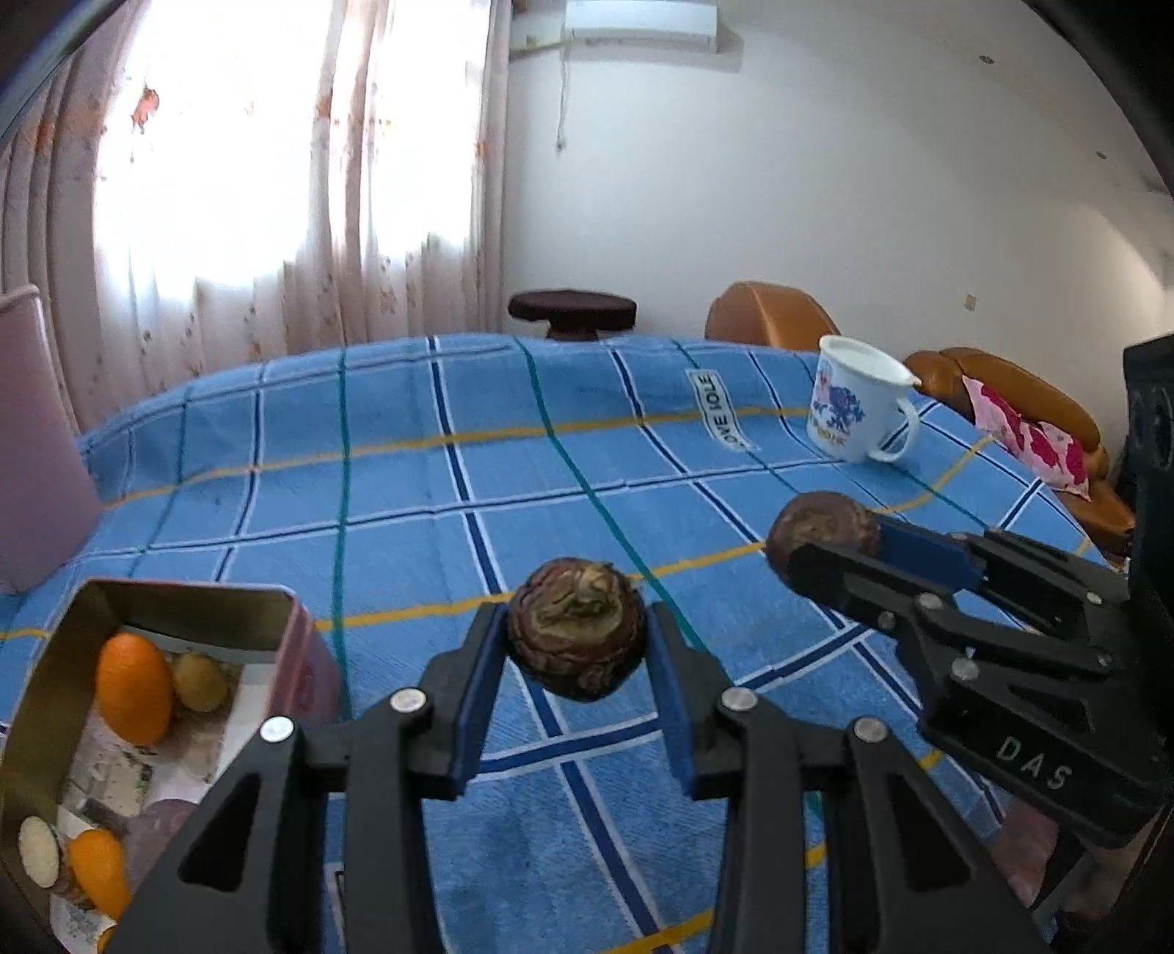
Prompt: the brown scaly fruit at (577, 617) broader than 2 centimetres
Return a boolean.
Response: True

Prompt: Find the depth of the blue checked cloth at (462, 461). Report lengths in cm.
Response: 30.3

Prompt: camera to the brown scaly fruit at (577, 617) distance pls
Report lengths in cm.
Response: 10.8

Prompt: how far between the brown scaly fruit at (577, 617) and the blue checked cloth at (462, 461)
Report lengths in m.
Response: 0.218

